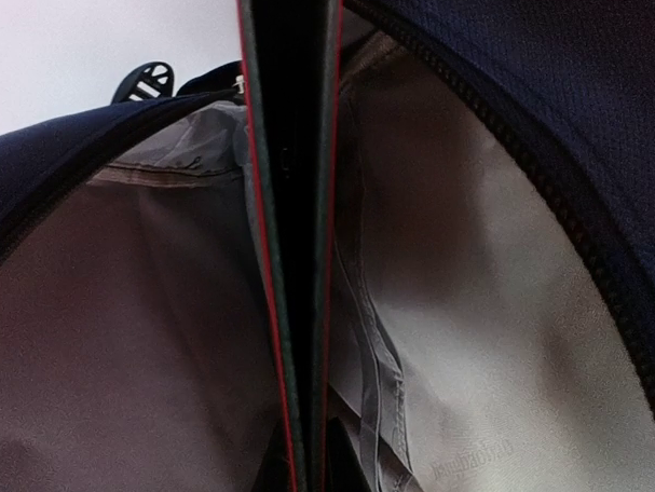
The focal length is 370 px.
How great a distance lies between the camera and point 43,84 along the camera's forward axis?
352 millimetres

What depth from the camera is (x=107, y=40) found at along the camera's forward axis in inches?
13.53

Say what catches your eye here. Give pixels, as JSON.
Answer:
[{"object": "folder", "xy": [294, 200]}]

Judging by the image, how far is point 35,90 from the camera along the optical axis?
0.35 m

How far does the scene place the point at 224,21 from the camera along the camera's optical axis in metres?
0.39

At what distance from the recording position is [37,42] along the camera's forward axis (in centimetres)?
29.8

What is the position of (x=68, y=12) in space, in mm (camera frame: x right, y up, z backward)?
(-288, 261, -287)

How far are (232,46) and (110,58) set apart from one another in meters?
0.16

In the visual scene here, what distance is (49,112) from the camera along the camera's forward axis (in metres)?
0.39

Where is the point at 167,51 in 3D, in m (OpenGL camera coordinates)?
(-0.201, 0.246, -0.396)

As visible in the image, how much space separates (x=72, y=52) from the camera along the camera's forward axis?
0.34 metres

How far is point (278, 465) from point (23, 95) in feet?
1.77

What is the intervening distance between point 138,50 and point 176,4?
0.256 ft

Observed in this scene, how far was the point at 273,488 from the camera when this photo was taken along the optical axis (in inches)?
2.43

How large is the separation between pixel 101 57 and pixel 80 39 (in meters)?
0.04
